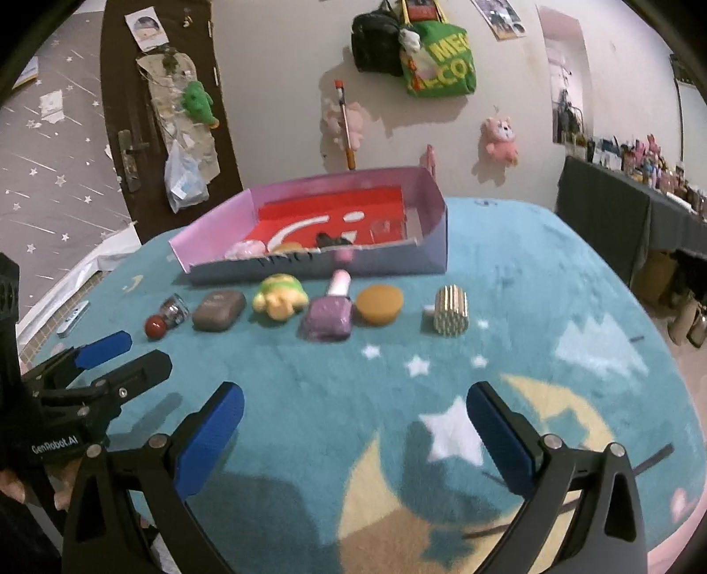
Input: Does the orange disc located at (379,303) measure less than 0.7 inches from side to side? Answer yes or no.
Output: No.
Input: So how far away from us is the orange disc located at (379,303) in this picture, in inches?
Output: 8.1 inches.
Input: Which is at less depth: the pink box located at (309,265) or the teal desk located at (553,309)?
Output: The teal desk.
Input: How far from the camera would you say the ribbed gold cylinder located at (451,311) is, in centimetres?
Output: 17.6 centimetres.
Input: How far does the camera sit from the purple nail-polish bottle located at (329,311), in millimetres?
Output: 202 millimetres.
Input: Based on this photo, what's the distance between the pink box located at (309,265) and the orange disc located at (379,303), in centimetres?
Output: 9.0 centimetres.
